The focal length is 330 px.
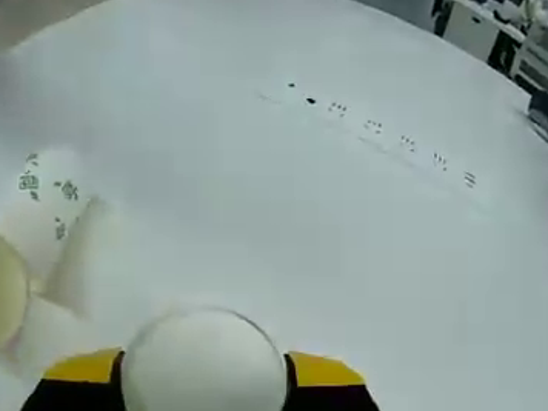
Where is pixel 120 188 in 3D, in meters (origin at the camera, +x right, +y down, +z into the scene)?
(-0.120, -0.013, 0.235)

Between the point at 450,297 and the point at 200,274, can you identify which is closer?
the point at 200,274

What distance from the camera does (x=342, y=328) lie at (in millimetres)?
200

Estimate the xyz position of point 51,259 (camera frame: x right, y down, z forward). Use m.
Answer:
(-0.127, 0.033, 0.153)

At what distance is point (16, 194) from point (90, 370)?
0.400 ft

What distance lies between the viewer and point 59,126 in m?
0.269

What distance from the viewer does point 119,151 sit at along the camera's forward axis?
0.852 feet

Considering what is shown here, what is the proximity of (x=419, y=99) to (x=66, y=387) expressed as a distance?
49.4 centimetres

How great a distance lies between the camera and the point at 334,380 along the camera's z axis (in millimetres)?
91

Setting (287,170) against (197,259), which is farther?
(287,170)

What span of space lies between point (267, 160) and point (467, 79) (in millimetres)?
537

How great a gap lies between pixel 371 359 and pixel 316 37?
0.490m

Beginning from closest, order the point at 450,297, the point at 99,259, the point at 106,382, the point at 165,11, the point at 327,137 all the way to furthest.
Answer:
the point at 106,382
the point at 99,259
the point at 450,297
the point at 327,137
the point at 165,11

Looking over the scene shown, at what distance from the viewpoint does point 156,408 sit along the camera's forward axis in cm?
7.8

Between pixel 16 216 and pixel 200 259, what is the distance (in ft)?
0.399

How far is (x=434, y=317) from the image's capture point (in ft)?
0.710

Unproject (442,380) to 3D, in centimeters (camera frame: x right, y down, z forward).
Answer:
(12.9, 12.2, 18.6)

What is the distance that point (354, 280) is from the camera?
0.224 metres

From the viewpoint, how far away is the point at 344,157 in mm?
305

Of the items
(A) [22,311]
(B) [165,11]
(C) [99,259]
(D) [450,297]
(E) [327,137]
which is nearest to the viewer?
(A) [22,311]

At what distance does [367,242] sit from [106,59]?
39.1cm

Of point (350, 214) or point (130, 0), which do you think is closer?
point (350, 214)

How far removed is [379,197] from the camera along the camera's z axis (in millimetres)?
281
